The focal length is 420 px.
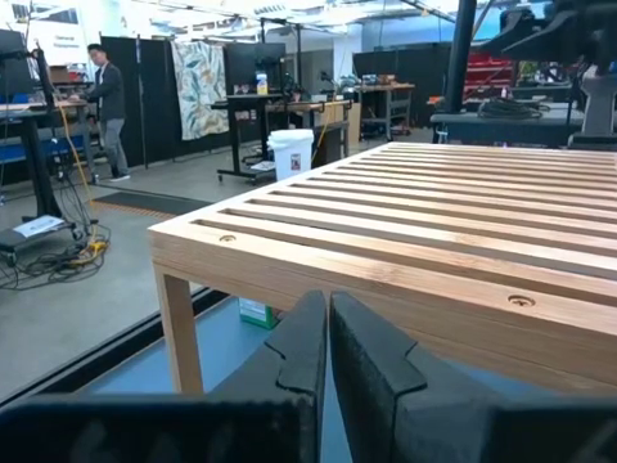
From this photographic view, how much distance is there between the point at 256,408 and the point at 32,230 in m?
3.327

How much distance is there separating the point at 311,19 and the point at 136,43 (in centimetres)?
222.4

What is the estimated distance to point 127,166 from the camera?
450.5 cm

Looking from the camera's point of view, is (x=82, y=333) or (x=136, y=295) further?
(x=136, y=295)

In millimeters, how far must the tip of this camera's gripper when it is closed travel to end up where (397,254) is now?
95

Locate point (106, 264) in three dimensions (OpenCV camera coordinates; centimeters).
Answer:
(-129.5, 20.9, 259.5)

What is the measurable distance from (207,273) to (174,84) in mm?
5220

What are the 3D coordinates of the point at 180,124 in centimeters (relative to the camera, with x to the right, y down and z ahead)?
(-157.6, -132.2, 506.4)

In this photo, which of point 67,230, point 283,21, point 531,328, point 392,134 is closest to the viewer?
point 531,328

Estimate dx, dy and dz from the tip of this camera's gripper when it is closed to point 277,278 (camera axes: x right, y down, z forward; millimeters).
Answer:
(-20, 2, 88)

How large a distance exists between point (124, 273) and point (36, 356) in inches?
31.55

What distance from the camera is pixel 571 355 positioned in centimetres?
14.0

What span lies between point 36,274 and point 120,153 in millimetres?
2070

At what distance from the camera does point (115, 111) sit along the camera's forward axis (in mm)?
4046

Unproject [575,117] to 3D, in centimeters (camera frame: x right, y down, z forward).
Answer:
(62.0, -26.5, 99.3)

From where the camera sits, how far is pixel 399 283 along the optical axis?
0.549 ft

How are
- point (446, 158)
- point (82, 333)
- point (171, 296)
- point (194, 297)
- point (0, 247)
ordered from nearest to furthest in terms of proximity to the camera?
point (171, 296), point (446, 158), point (194, 297), point (82, 333), point (0, 247)

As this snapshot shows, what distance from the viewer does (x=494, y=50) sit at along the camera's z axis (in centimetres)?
55.8

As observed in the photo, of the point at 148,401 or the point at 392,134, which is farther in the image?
the point at 392,134

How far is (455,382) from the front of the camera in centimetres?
6.2

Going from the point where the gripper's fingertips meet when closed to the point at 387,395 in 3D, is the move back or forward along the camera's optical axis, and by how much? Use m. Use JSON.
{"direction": "back", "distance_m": 0.049}

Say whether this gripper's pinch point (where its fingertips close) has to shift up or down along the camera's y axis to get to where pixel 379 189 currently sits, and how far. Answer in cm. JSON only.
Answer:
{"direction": "up", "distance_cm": 5.1}

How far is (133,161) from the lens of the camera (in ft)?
15.187

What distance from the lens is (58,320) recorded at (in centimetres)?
198.4

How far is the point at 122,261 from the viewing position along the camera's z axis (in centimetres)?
263.1

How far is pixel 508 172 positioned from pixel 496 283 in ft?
0.700

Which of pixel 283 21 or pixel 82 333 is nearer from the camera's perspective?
pixel 82 333
